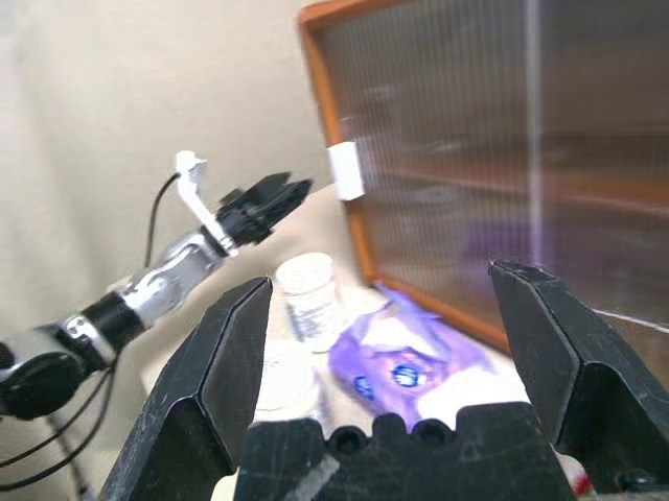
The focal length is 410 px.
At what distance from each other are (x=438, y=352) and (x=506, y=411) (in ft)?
0.885

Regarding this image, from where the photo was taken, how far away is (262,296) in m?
0.104

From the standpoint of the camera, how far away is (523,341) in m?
0.089

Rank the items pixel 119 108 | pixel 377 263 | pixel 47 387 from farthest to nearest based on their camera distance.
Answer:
pixel 119 108
pixel 377 263
pixel 47 387

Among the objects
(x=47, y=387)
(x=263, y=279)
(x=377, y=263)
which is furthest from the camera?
(x=377, y=263)

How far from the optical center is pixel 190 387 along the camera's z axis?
6.7 centimetres

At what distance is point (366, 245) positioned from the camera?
504mm

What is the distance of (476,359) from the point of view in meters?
0.309

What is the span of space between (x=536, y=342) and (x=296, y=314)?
0.345 meters

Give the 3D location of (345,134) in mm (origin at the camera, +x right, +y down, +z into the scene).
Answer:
(16, -130, 444)

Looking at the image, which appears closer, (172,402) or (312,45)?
(172,402)

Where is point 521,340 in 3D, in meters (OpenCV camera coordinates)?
(0.043, 0.020, 0.090)

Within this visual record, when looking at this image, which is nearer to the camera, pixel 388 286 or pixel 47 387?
pixel 47 387

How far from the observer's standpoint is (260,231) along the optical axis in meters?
0.478

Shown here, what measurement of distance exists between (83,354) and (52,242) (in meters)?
0.553

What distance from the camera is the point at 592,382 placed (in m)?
0.066

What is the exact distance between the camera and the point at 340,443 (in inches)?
2.45

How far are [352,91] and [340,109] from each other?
3.2cm

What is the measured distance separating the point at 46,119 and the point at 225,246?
0.564m

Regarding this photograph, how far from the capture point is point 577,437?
0.072 m

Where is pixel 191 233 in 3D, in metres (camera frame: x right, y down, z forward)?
(-0.154, -0.021, 0.448)

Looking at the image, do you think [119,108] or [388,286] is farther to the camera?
[119,108]

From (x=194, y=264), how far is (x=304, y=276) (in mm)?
125
